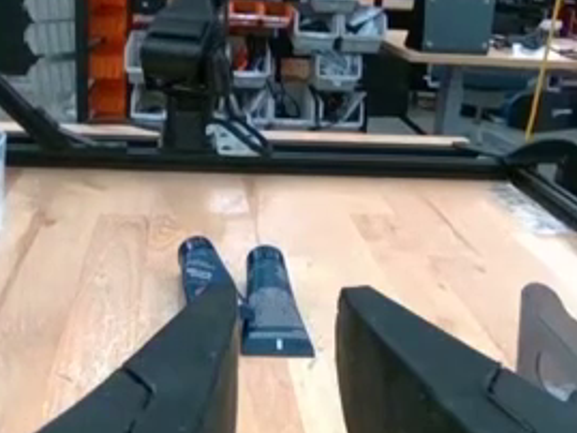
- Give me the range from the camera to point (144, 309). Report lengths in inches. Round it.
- 18 in
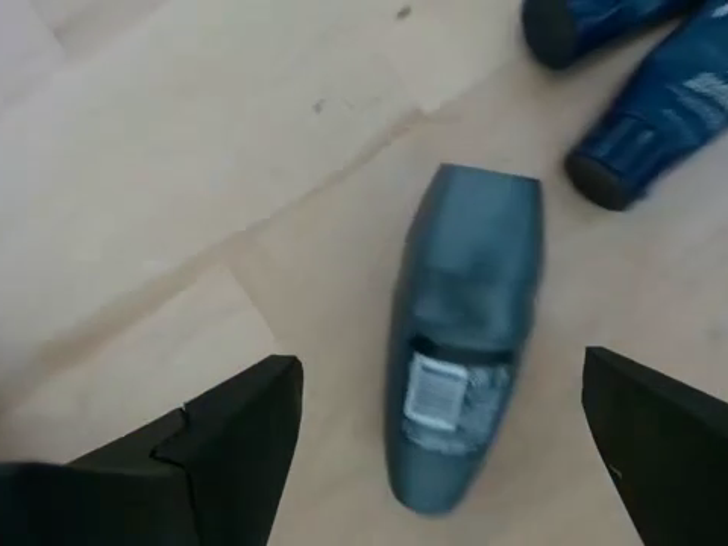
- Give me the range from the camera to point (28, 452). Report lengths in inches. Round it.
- 8 in
